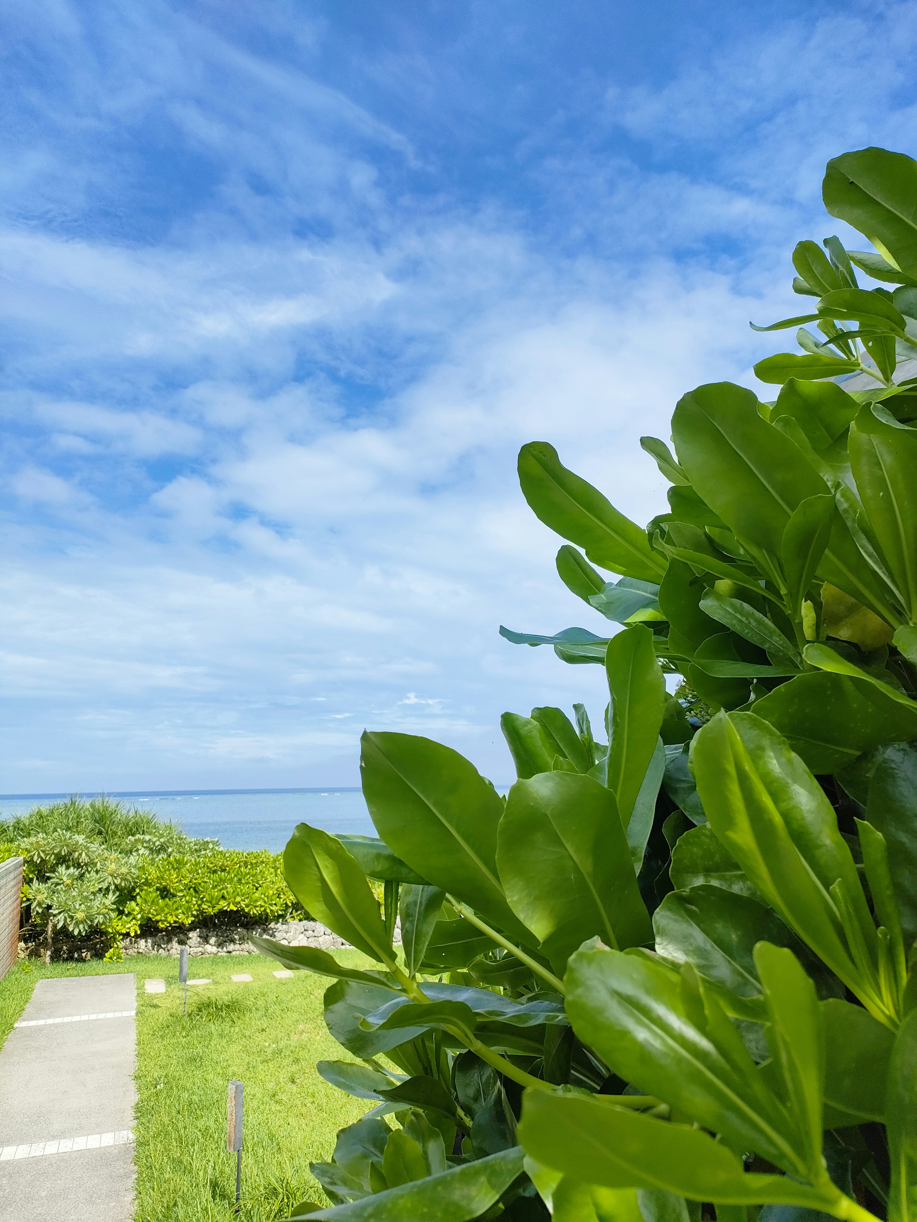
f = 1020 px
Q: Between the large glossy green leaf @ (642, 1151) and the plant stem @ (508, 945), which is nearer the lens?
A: The large glossy green leaf, I think.
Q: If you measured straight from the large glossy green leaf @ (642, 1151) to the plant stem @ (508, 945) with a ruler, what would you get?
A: Around 15 cm.
